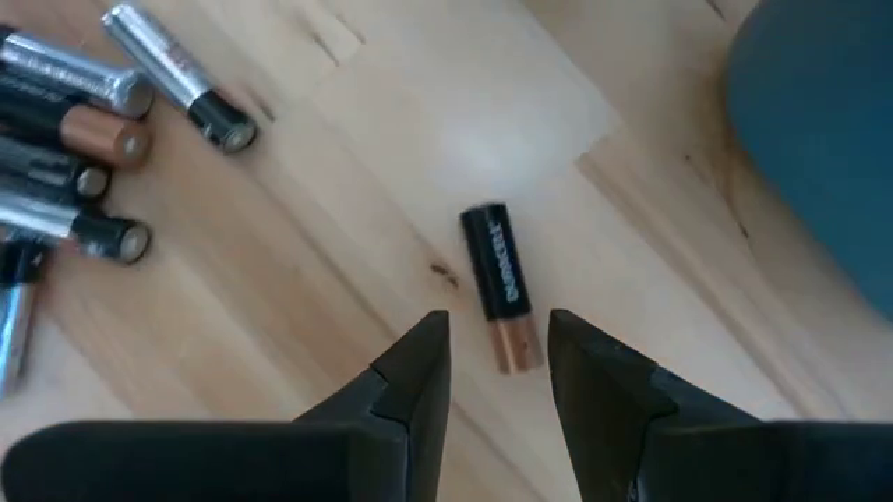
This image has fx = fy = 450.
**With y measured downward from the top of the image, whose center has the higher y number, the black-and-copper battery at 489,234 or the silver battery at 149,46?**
the black-and-copper battery

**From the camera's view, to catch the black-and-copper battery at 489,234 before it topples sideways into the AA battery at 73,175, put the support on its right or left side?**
left

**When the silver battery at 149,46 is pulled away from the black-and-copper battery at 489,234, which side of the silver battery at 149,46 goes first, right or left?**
left

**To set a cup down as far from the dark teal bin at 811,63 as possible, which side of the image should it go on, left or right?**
left

